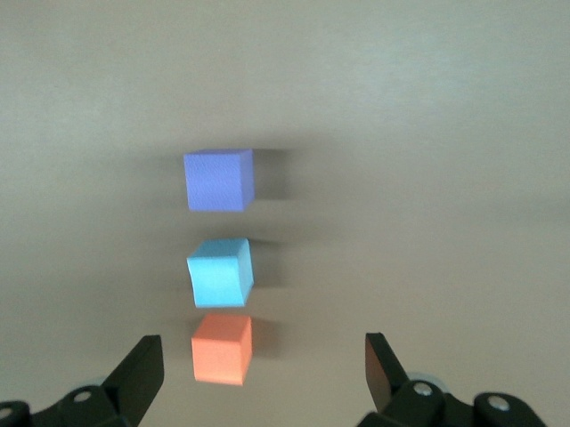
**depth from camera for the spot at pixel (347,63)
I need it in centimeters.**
36.7 cm.

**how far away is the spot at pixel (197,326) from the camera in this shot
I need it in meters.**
0.490 m.

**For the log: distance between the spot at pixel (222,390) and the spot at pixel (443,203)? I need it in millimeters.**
414 mm.

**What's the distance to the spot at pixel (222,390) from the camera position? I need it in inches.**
20.5 in.

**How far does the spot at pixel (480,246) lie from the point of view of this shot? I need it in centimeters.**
40.8 cm.

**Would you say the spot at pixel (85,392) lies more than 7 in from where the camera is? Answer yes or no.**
No.

